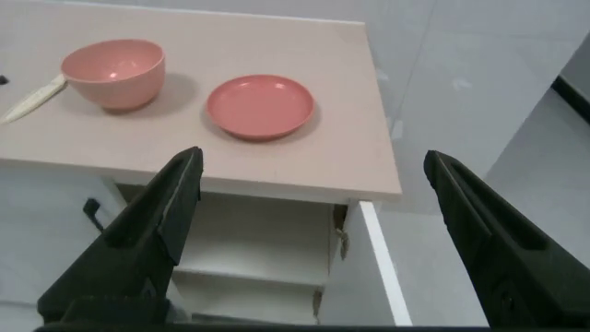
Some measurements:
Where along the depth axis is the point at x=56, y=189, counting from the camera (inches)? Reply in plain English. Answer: The range from the camera to the point at x=56, y=189 is 19.1 inches.
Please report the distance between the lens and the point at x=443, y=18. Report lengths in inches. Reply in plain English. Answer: In camera coordinates, the point at x=443, y=18 has a depth of 31.9 inches.
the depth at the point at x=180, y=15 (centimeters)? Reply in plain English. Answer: The camera is separated from the point at x=180, y=15 by 79.1 centimeters.
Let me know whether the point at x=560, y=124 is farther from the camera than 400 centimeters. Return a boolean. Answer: False
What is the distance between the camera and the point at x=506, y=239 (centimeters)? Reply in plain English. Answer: In this image, the depth of the point at x=506, y=239 is roughly 7.8 centimeters.
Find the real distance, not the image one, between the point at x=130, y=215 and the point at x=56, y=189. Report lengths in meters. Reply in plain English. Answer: The straight-line distance between the point at x=130, y=215 and the point at x=56, y=189 is 0.524 meters.
